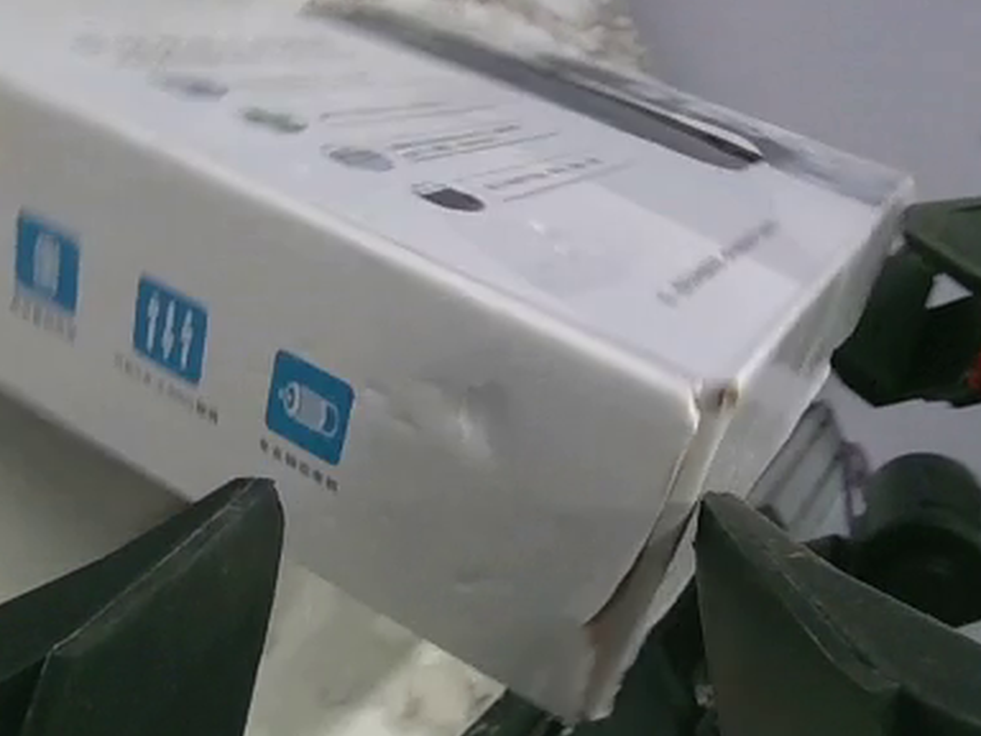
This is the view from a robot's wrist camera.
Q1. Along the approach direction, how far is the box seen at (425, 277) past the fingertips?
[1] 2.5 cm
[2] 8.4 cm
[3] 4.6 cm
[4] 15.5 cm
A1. [1] 2.5 cm

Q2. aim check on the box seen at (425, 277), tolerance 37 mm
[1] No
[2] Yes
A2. [2] Yes

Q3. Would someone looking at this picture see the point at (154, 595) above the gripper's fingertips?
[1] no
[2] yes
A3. [1] no

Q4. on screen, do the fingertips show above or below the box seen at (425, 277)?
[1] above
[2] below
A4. [2] below

